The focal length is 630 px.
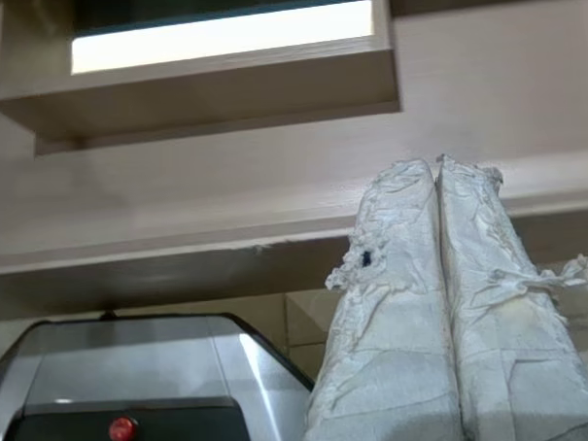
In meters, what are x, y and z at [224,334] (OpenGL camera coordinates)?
(-0.070, -0.119, -0.673)

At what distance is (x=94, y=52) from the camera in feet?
2.687

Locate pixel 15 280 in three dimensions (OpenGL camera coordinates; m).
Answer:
(-0.220, -0.047, -0.531)

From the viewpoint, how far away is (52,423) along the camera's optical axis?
691mm

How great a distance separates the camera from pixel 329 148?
0.688m

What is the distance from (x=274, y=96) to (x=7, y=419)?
1.450ft

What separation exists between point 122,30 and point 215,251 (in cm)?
46.6

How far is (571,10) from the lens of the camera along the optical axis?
26.35 inches

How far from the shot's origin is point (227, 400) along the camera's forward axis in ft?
2.151

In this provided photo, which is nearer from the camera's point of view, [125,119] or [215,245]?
[215,245]

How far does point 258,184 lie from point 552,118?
0.329m

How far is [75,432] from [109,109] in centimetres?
33.9

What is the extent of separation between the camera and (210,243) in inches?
18.59

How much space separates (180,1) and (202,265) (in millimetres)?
446

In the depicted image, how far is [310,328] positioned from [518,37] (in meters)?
0.476

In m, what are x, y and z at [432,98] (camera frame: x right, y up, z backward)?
(0.154, 0.136, -0.678)

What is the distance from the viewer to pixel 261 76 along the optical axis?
0.618 metres

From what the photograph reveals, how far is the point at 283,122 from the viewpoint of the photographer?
702 millimetres

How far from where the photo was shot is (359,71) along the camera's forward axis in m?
0.614

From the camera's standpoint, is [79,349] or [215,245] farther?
[79,349]
